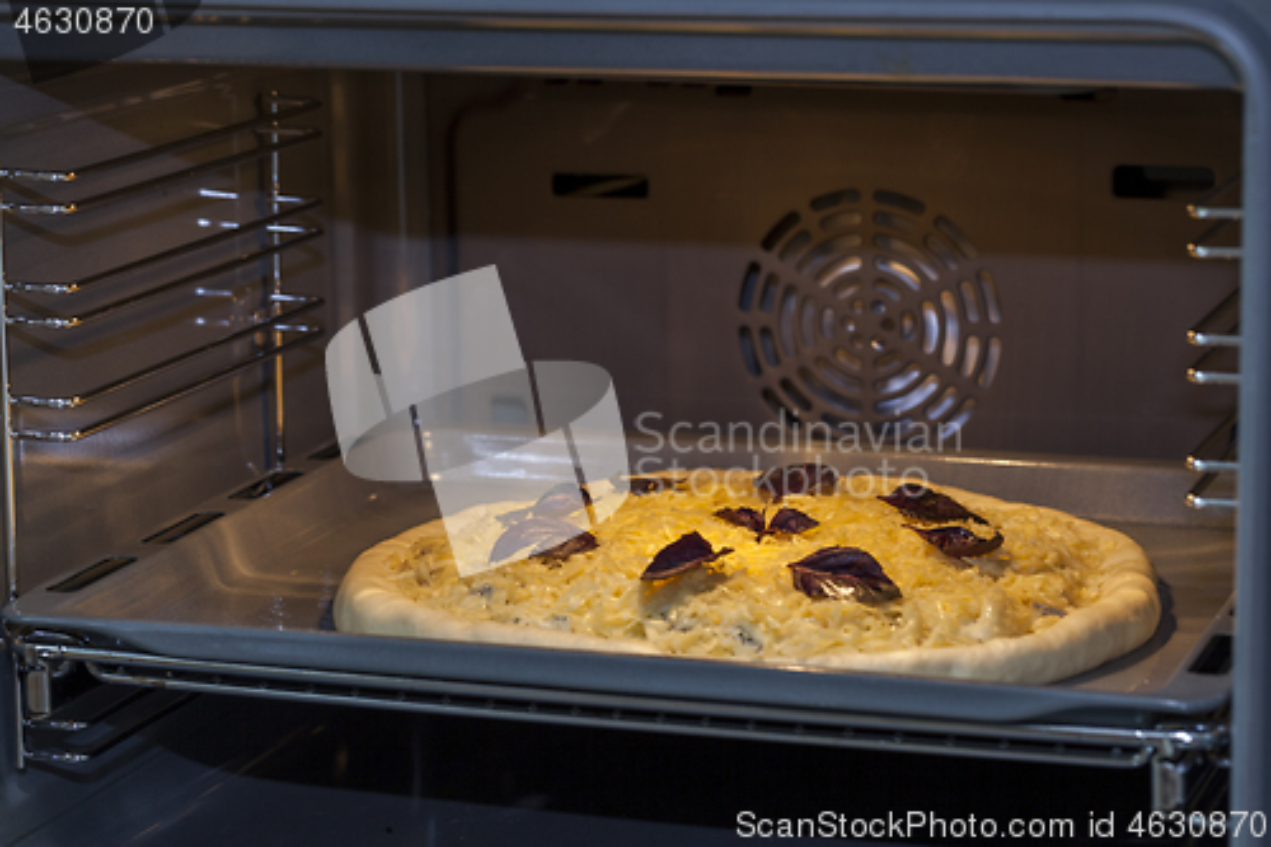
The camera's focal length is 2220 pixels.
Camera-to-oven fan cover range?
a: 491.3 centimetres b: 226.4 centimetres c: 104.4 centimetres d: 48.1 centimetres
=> c
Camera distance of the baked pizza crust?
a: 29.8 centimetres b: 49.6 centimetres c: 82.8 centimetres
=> c
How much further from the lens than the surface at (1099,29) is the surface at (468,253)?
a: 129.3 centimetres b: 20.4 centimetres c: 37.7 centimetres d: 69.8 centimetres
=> c
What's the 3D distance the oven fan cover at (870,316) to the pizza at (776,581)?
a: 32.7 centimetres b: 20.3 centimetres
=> b
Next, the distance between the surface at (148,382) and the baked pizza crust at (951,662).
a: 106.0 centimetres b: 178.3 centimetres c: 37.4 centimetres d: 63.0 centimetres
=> c
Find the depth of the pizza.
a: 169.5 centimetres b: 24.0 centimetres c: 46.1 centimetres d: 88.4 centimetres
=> d
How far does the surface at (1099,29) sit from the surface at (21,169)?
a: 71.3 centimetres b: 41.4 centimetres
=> b
